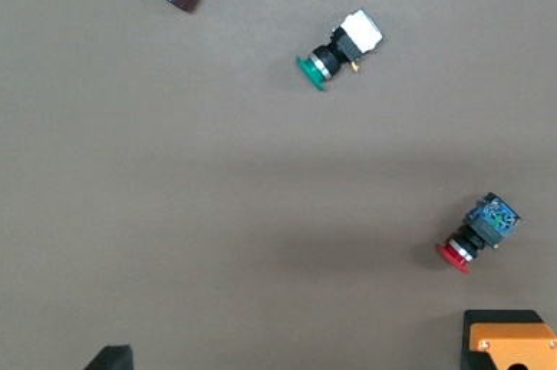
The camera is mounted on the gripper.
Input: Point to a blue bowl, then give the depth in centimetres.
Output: There isn't a blue bowl in this view.
Input: Find the orange box. Give the pixel, then the depth in centimetres.
Output: x=517, y=356, 51.6 cm
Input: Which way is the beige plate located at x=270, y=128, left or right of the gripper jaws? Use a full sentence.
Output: I can't answer that: there isn't a beige plate in the photo.
